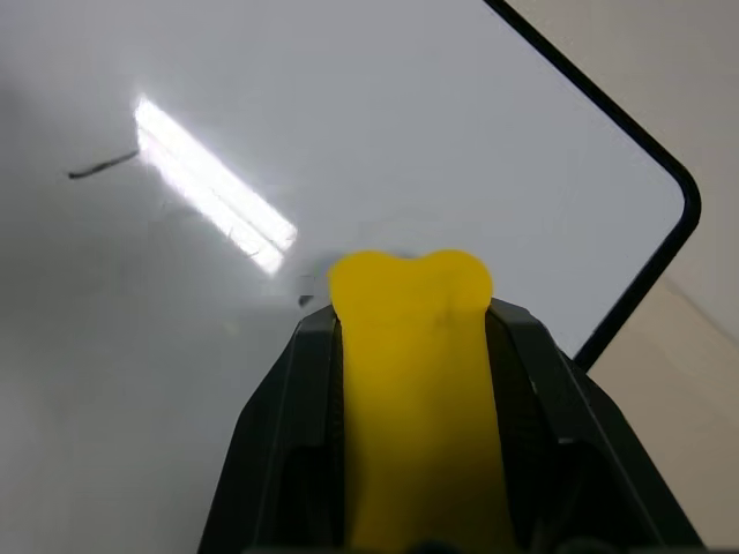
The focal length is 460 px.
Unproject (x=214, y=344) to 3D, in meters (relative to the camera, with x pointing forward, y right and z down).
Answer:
(0.106, -0.035, 0.016)

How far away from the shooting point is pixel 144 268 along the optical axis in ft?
0.35

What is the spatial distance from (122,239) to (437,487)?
0.289 ft

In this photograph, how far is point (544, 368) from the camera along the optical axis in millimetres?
71

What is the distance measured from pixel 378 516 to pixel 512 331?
0.125ft

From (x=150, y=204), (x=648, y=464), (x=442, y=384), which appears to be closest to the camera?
(x=648, y=464)

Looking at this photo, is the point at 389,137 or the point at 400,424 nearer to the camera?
the point at 400,424

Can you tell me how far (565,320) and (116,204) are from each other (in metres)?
0.11

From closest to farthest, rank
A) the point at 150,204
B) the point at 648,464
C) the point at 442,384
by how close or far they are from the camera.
1. the point at 648,464
2. the point at 442,384
3. the point at 150,204

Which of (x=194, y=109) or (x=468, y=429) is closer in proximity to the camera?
(x=468, y=429)

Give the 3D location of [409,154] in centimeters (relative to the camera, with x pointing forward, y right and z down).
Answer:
(12.3, 1.2, -3.3)

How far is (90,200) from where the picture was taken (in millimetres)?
108

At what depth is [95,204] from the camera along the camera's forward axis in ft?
0.35

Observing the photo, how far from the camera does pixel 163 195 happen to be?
11.1 centimetres

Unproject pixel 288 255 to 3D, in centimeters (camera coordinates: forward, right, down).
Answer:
(11.4, -1.9, -0.5)

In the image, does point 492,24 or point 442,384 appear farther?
point 492,24

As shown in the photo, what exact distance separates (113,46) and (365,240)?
0.265 ft

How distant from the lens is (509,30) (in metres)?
0.13

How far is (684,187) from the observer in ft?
0.42

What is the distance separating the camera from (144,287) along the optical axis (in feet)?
0.35

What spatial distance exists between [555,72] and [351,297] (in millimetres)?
96

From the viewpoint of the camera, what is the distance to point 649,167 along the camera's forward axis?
0.419 feet

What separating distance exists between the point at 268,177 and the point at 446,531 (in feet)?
0.29
